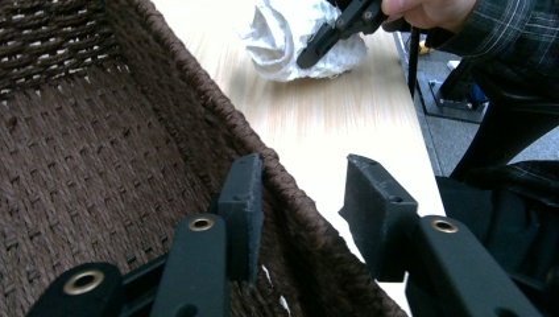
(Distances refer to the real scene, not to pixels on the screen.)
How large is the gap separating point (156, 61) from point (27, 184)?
0.430 ft

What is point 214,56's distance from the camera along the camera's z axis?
1.095 feet

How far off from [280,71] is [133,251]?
0.186 meters

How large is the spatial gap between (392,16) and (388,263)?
0.798 ft

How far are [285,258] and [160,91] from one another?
6.24 inches

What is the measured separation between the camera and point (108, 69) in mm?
273

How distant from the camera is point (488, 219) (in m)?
0.344

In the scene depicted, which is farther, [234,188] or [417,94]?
[417,94]

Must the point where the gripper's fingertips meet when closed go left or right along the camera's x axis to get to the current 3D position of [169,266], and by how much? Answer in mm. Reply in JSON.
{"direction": "left", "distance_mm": 31}

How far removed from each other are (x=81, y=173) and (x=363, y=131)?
0.254 metres

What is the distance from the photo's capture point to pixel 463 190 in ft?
1.250

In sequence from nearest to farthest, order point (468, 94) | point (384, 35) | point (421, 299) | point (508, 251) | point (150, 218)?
point (421, 299), point (150, 218), point (508, 251), point (384, 35), point (468, 94)

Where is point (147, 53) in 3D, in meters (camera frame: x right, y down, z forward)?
(-0.096, -0.076, 0.207)

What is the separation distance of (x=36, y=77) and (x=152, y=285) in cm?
27.7

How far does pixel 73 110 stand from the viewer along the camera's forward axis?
0.244 m

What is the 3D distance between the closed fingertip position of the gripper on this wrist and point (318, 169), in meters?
0.148

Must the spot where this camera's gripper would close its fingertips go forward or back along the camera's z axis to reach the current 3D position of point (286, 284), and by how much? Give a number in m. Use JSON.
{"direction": "forward", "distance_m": 0.053}

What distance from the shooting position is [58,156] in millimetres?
221

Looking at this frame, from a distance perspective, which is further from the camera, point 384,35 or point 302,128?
point 384,35

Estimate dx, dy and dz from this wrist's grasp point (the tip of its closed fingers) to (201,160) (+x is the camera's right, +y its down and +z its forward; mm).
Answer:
(-67, -6, 96)

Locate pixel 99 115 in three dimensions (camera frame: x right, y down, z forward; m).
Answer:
(-0.156, -0.038, 0.247)

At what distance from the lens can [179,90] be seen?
0.589 ft

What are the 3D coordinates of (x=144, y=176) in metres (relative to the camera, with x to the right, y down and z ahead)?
(-0.107, 0.014, 0.225)

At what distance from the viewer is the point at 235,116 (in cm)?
13.1

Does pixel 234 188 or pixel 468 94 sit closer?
pixel 234 188

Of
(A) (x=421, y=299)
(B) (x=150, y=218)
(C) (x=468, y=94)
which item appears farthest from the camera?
(C) (x=468, y=94)

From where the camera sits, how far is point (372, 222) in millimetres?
81
